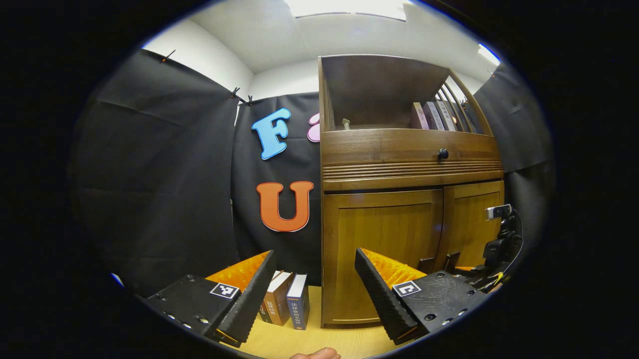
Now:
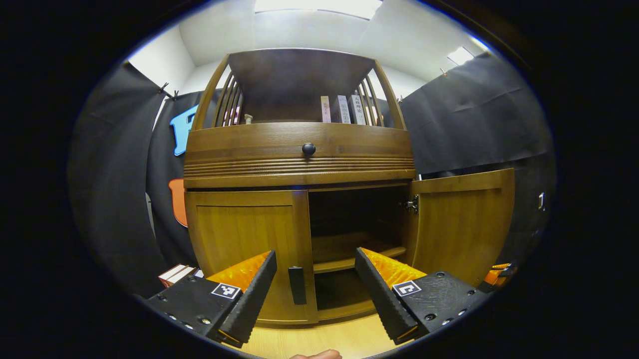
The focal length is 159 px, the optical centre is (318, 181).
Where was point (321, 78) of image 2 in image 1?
[404, 85]
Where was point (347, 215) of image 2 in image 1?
hidden
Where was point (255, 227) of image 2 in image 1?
[399, 226]
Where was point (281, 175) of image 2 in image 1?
[424, 177]
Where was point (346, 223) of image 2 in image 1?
hidden
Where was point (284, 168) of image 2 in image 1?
[426, 170]
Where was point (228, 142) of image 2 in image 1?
[370, 145]
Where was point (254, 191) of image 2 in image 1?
[402, 192]
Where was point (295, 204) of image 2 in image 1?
[433, 203]
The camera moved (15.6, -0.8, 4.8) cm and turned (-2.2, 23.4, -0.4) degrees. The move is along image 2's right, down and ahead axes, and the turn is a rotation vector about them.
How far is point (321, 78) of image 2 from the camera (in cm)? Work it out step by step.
Match in image 1: (404, 85)
Lens distortion: too large to triangulate
Depth ≈ 54.6 cm
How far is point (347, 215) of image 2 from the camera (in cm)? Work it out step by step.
Match in image 1: hidden, so can't triangulate
Depth ≈ 63.6 cm
